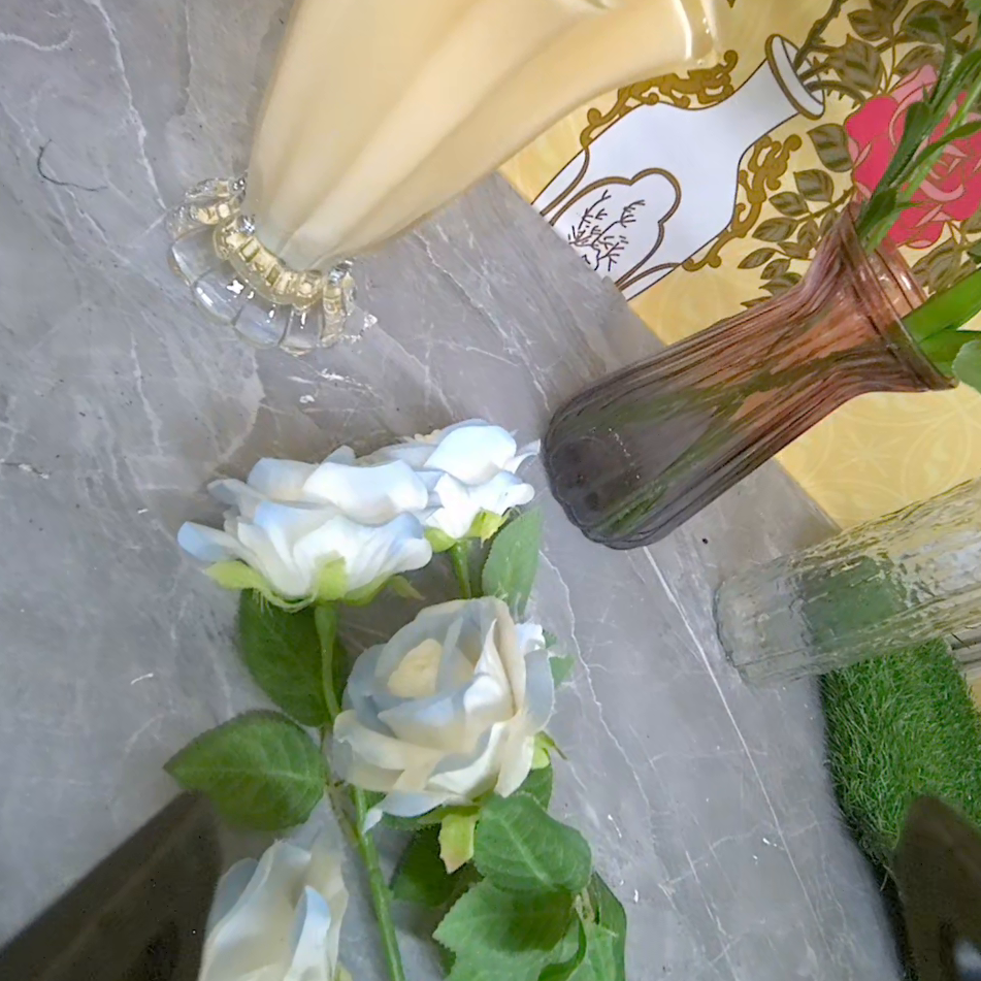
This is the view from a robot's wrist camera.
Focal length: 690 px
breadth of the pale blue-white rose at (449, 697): 8 centimeters
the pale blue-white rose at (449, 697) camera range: 22 centimeters
